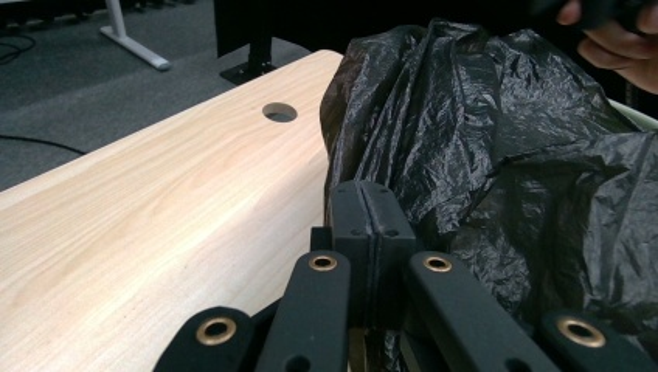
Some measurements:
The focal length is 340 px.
* **depth at pixel (300, 168) (inches):** 16
* **pixel (247, 247) z distance from camera (inches):** 13
* **pixel (112, 168) z distance from camera (inches):** 14
* **nearer item, pixel (394, 183) vs pixel (25, 68):** pixel (394, 183)
* **pixel (300, 39) depth beyond pixel (283, 250) (inches):** 54
* **direct distance pixel (247, 247)–pixel (394, 183) (inches):** 8
* **pixel (25, 68)–pixel (112, 168) distance (inches):** 66
